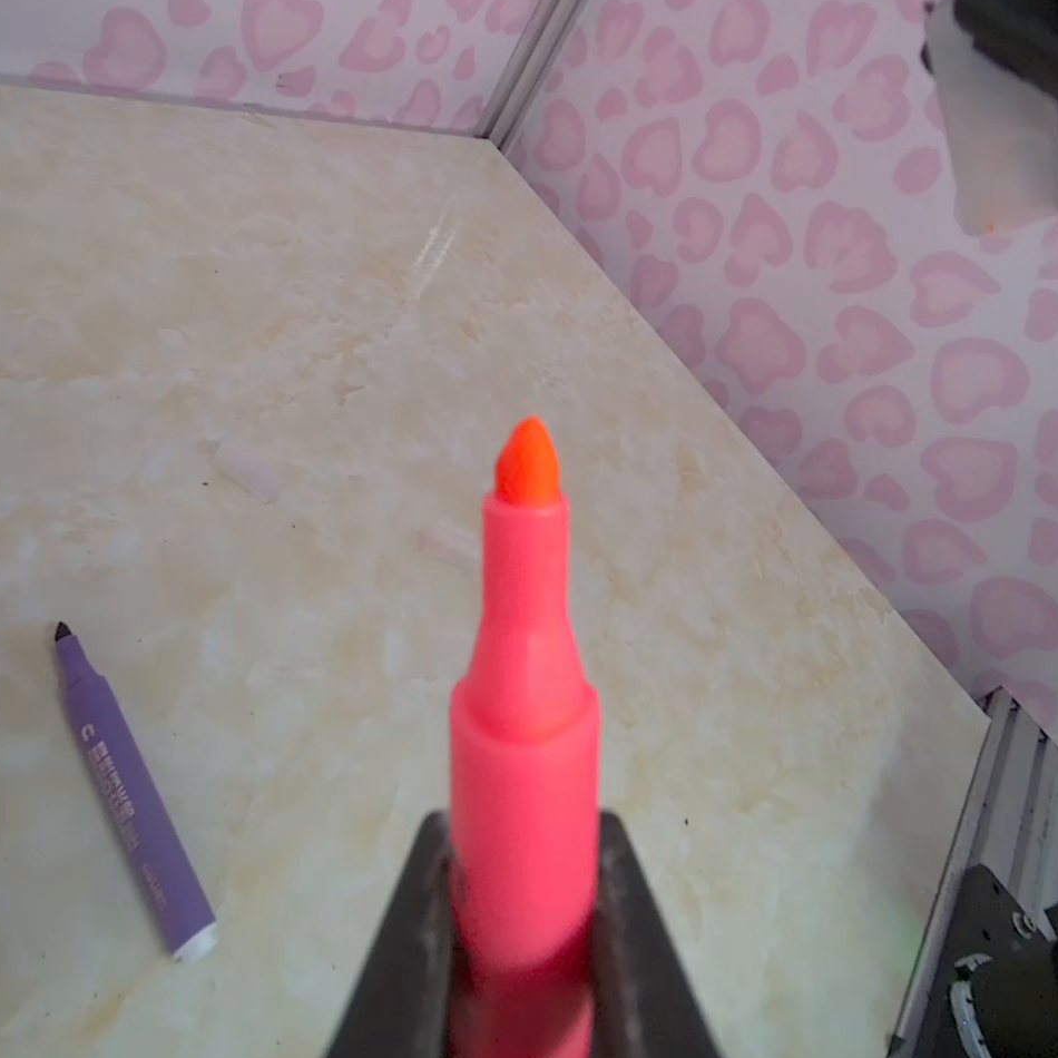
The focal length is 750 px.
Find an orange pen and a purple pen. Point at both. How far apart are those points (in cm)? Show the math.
Orange pen: pixel (526, 719), depth ≈ 6.7 cm
Purple pen: pixel (147, 835), depth ≈ 25.8 cm
Offset in the image plane ≈ 16.7 cm
Depth offset = 25.8 - 6.7 = 19.1 cm
Straight-line distance = √(offset in the image plane² + depth offset²) = √(16.7² + 19.1²) = 25.4 cm
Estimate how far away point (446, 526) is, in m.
0.436
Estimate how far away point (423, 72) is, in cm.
75.0
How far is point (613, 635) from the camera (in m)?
0.451
